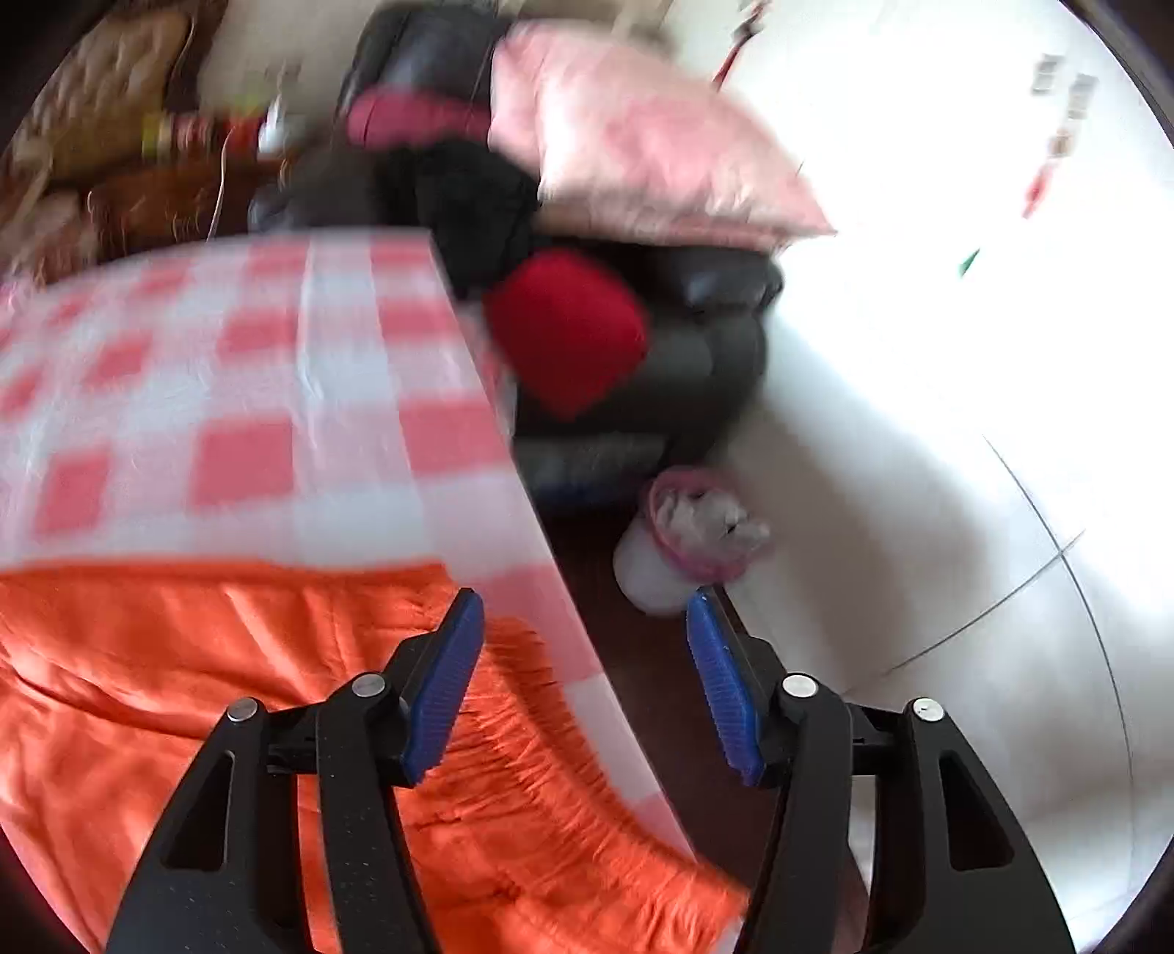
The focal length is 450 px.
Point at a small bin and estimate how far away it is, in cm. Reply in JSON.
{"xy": [690, 536], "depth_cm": 79.7}
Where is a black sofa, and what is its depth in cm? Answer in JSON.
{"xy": [690, 346], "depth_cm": 71.5}
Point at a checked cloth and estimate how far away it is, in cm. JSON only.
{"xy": [221, 412], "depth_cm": 18.4}
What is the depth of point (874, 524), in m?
0.69
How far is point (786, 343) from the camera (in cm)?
81.1
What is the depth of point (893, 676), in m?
0.65
